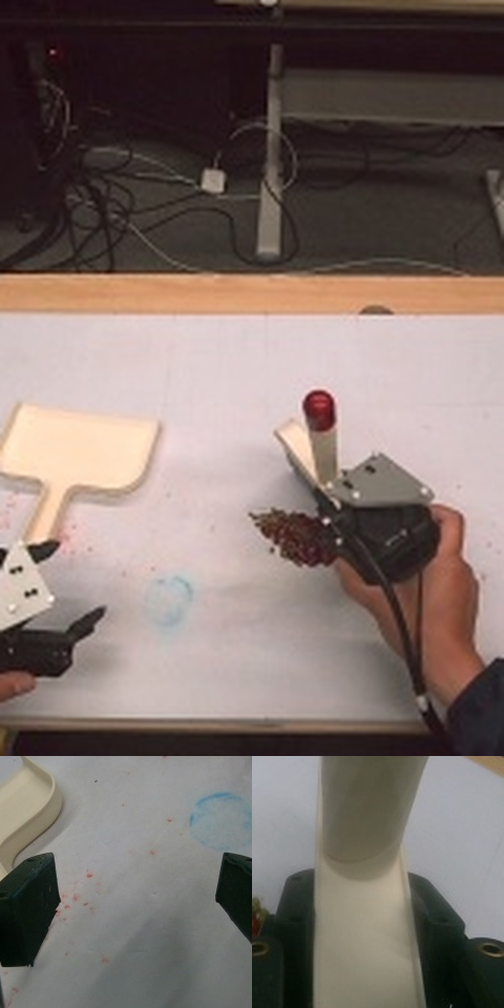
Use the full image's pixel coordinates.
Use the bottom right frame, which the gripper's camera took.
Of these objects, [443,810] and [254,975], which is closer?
[254,975]

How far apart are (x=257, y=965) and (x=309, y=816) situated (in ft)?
0.616

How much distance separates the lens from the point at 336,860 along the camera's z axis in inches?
3.91

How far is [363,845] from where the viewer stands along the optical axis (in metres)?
0.092

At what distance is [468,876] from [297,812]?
0.137 metres

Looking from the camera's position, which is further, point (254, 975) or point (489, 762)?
point (489, 762)

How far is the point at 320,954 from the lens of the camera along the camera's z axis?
0.082 metres

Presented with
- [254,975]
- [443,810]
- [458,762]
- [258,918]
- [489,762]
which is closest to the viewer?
[254,975]

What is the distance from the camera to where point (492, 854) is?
0.939 feet

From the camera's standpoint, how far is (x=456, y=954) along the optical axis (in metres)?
0.079

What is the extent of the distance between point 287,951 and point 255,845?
0.146 metres

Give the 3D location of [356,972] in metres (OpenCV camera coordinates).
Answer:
(-0.006, 0.023, 0.081)

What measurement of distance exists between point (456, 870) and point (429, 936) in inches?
7.20

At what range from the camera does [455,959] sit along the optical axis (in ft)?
0.264

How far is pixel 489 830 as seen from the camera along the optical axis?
1.004ft

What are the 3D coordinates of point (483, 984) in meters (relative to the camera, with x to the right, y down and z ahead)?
(0.020, 0.020, 0.066)

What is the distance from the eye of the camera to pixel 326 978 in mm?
79

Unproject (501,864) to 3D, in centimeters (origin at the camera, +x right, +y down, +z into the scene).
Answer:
(9.8, -1.4, 28.2)

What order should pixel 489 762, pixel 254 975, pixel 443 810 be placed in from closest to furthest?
pixel 254 975 → pixel 443 810 → pixel 489 762

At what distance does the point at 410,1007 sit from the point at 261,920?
0.119 m

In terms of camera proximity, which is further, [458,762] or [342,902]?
[458,762]

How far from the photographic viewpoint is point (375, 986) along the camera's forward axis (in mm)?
79

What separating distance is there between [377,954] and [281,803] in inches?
7.31
